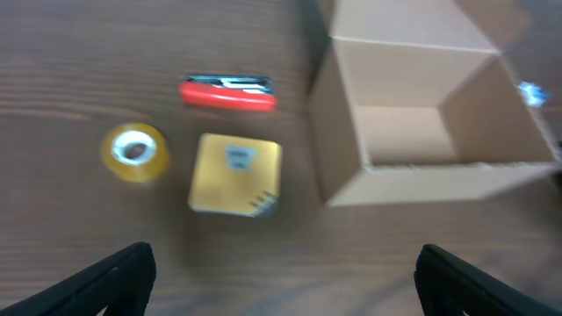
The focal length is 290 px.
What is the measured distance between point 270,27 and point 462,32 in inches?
9.26

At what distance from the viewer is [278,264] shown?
10.47 inches

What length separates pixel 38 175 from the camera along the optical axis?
262 mm

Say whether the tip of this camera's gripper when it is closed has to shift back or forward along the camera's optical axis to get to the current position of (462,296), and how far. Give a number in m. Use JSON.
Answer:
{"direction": "back", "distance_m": 0.023}

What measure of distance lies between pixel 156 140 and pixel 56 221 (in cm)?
10.9

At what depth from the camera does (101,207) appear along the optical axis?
0.260 meters

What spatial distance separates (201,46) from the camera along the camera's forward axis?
1.179ft

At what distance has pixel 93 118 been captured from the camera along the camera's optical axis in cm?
29.4

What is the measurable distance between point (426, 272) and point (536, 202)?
0.374 m

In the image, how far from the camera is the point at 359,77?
316 millimetres

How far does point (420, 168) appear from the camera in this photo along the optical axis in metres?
0.215

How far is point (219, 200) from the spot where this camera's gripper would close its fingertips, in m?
0.183

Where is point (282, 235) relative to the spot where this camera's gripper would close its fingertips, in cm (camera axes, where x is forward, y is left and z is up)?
(18.2, 0.0, -4.2)

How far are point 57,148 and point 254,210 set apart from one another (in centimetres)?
20.2

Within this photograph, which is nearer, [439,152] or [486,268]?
[486,268]

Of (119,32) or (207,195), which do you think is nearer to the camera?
(207,195)

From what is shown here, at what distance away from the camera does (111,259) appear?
7.9 centimetres

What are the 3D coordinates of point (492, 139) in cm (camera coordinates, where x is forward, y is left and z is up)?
(31.1, -23.0, 2.1)

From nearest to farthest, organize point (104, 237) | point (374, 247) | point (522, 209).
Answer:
point (104, 237)
point (374, 247)
point (522, 209)

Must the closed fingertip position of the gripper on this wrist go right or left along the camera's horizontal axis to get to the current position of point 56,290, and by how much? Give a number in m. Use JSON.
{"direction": "left", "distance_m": 0.049}

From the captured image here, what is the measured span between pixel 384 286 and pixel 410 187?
101 mm

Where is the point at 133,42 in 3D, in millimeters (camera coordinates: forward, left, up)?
(345, 182, 141)

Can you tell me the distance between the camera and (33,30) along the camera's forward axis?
1.073ft

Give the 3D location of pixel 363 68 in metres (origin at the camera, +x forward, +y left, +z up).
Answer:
(0.303, -0.085, 0.096)

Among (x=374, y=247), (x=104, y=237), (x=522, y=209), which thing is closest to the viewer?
(x=104, y=237)

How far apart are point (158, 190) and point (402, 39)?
11.07 inches

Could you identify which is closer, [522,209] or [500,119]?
[500,119]
